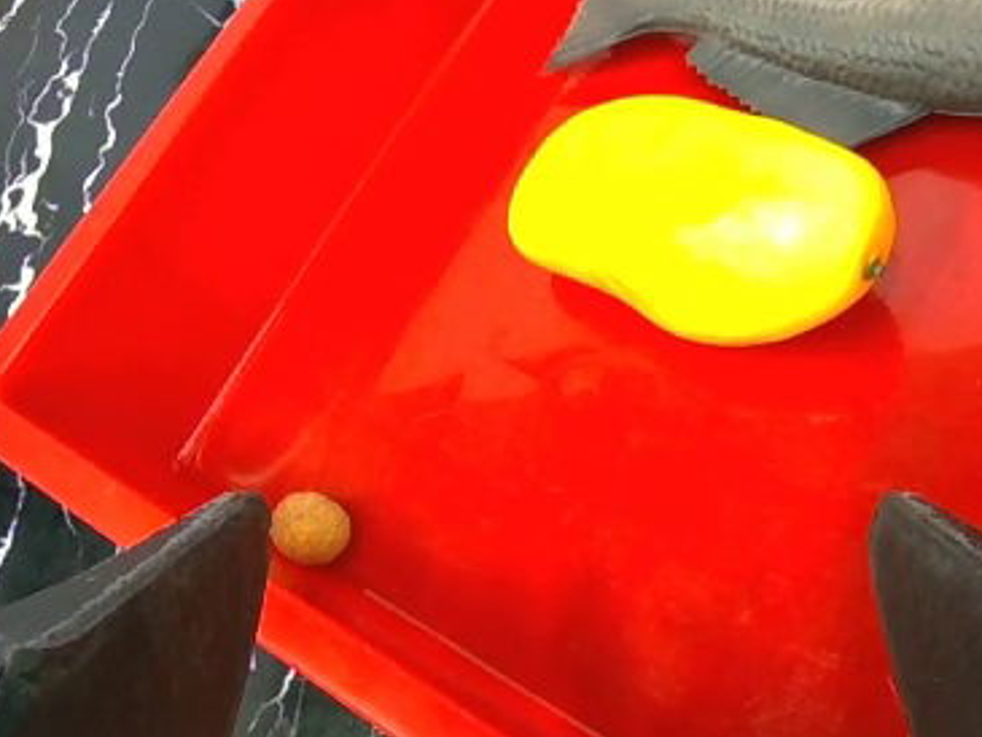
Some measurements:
<question>Going by the picture, should the fruit @ (738, 227) be shifted right or left to make it less off-centre?</question>
<answer>left</answer>
<question>Viewing the camera frame through a mirror by mistake, on which side of the gripper would the fruit @ (738, 227) seem to be, right or left?</question>
<answer>left</answer>
